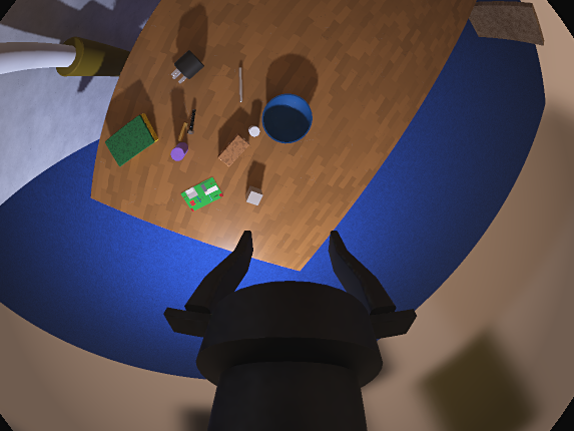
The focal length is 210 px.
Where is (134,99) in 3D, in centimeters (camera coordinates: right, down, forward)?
(-30.0, -23.2, 30.3)

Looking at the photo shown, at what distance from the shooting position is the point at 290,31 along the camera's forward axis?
0.31m

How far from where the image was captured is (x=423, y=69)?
0.40m

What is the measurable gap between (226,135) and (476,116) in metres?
2.51

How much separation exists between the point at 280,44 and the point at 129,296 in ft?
7.51

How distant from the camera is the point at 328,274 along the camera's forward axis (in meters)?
2.02

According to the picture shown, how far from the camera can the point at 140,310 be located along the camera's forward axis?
1729 millimetres

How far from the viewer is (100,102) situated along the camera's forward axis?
0.47 m

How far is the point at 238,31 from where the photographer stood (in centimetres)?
29.0

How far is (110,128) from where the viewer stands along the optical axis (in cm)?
31.4

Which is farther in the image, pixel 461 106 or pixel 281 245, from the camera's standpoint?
pixel 461 106

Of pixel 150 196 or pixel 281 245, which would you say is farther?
pixel 281 245

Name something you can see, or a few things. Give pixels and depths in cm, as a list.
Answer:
- box (233,149): 39.9 cm
- bolt (191,122): 35.9 cm
- bowl (287,118): 40.8 cm
- cube (253,195): 45.9 cm
- cylinder (179,151): 35.0 cm
- card (202,194): 45.5 cm

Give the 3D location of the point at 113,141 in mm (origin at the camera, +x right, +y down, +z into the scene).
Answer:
(-344, -148, 308)

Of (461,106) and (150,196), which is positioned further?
(461,106)

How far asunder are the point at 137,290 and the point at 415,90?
7.630 feet

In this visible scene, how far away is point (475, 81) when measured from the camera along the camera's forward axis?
3.992 ft

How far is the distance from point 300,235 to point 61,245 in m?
2.10
